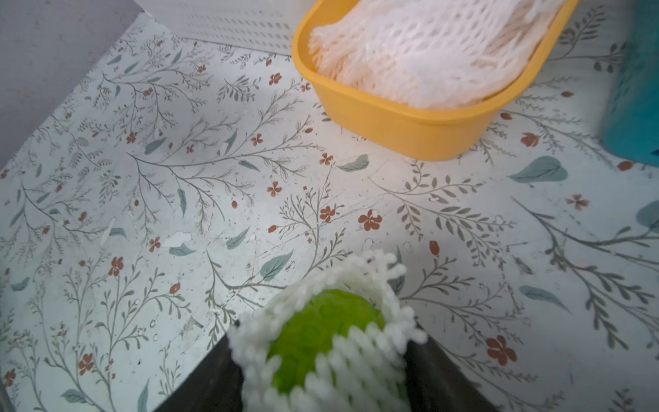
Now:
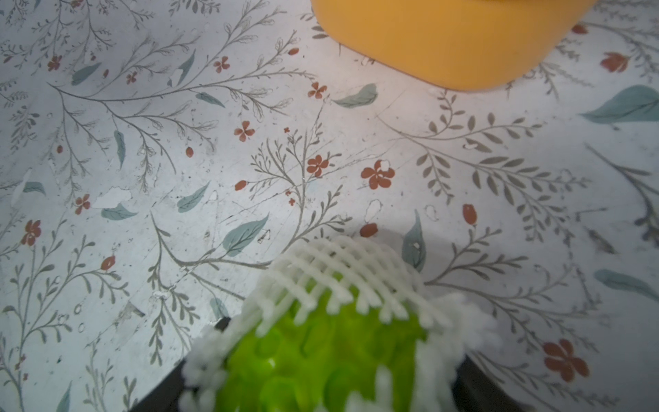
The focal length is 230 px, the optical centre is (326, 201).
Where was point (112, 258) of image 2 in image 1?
[178, 284]
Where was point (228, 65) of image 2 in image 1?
[261, 140]
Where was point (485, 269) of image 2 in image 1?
[445, 286]
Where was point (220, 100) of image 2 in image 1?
[256, 166]
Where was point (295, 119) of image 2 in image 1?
[310, 180]
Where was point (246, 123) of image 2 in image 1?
[275, 182]
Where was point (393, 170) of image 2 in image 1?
[380, 217]
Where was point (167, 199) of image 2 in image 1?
[218, 239]
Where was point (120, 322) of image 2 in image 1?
[185, 332]
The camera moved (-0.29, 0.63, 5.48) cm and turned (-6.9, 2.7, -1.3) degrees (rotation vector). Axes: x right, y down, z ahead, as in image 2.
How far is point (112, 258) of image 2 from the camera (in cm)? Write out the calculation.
In image 1: (178, 284)
Lens distortion: small
With the camera's turn undone = (178, 284) rotated by (6.9, -2.7, 1.3) degrees = (166, 253)
Disparity in x = 166 - 112 = 54 px
Pixels from centre = 166 - 326 = -160 px
Depth = (focal length * move right - pixels from centre * move ahead) / disparity = (230 * (-0.29) - (-160) * 5.48) / 54 = (-66.7 - (-876.8)) / 54 = 810.1 / 54 = 15.0 cm
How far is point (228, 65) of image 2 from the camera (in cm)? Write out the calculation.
In image 1: (261, 140)
Lens distortion: small, but non-square pixels can throw off triangulation
Estimated depth ~ 17.5 cm
